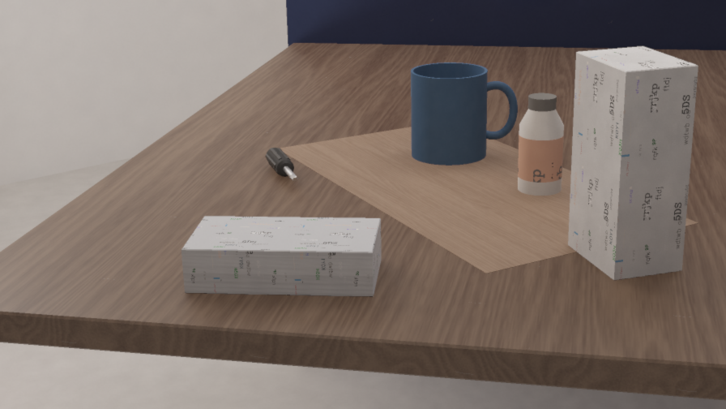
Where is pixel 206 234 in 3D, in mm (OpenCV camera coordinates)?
(-140, 27, 969)

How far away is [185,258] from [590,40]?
119.0cm

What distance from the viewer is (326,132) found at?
4.731 feet

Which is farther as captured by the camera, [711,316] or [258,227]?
[258,227]

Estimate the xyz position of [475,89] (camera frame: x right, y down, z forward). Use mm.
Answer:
(131, -134, 1270)

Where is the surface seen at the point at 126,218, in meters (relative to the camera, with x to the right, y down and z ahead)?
(-0.247, 0.015, 1.138)

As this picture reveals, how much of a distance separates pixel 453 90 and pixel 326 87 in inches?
18.32

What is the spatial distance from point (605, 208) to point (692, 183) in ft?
0.967

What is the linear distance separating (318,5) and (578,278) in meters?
1.172

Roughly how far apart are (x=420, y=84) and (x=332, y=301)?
42.3 cm

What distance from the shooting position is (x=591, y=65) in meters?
0.950

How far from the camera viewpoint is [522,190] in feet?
3.899

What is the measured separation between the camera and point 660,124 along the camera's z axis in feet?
3.016

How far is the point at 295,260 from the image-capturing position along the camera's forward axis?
0.931 metres

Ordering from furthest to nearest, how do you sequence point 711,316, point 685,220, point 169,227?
point 169,227, point 685,220, point 711,316

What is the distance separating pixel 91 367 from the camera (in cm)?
228.7

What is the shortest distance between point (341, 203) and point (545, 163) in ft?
0.731

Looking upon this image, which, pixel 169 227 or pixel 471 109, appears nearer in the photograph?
pixel 169 227

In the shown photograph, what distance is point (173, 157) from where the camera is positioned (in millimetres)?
1347

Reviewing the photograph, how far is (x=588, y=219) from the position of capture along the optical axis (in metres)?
0.989

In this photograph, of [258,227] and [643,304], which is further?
[258,227]

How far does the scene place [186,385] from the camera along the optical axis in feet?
7.233

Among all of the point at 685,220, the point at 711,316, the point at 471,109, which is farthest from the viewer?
the point at 471,109
